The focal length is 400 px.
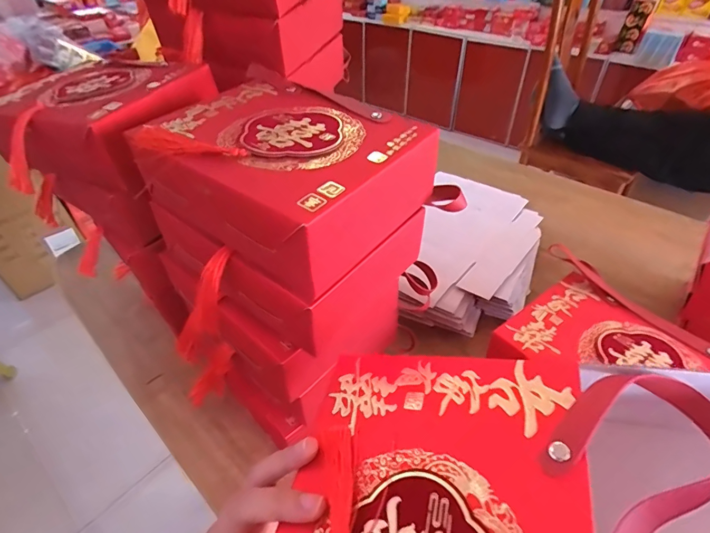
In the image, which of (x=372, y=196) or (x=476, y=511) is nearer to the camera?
(x=476, y=511)

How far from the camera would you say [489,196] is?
0.656 m

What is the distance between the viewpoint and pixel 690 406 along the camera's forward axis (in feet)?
0.585

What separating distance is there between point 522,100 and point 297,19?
7.605 feet

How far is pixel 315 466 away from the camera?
0.205 metres

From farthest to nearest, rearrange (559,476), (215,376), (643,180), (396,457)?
1. (643,180)
2. (215,376)
3. (396,457)
4. (559,476)

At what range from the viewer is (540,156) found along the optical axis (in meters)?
1.556

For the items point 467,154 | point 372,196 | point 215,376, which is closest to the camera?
point 372,196

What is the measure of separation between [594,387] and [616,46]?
8.149 ft

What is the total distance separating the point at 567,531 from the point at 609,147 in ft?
5.307

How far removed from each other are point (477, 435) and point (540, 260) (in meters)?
0.499

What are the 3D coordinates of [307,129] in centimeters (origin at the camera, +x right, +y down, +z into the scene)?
(-3.3, -9.4, 27.6)

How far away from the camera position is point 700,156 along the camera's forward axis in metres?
1.314

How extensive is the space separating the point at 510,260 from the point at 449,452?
40.7 centimetres

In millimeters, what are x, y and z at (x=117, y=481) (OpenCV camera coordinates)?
(-883, 799, 1495)

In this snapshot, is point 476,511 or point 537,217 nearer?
point 476,511

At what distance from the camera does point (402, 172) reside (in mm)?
256

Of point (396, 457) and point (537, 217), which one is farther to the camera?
point (537, 217)

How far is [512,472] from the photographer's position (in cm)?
16.9

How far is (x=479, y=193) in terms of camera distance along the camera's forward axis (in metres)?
0.655

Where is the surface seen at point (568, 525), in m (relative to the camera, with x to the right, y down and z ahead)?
(0.080, 0.097, 0.150)

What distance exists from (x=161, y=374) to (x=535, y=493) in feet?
1.405

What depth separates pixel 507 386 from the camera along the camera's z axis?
0.196 metres
